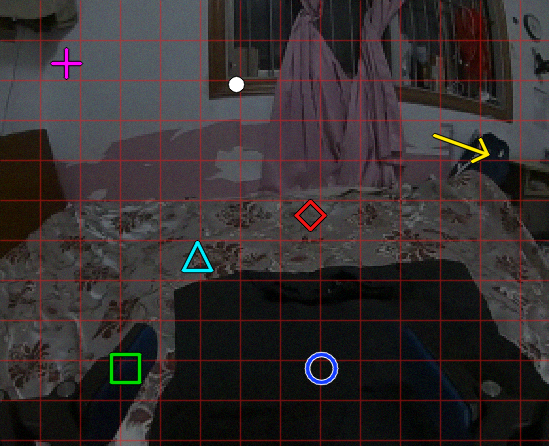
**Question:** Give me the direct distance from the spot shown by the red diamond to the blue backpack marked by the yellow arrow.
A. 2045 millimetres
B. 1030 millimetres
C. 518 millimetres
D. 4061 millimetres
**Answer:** B. 1030 millimetres

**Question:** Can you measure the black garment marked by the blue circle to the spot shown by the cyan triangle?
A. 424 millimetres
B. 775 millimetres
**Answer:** A. 424 millimetres

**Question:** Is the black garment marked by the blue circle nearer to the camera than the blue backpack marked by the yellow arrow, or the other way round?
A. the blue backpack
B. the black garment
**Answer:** B. the black garment

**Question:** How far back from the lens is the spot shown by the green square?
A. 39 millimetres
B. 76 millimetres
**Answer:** B. 76 millimetres

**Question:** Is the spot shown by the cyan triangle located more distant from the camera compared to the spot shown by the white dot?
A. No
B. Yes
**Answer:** A. No

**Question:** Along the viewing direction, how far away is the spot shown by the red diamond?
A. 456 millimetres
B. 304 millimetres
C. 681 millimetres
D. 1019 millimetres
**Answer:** D. 1019 millimetres

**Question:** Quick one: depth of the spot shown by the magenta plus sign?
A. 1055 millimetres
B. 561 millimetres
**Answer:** A. 1055 millimetres

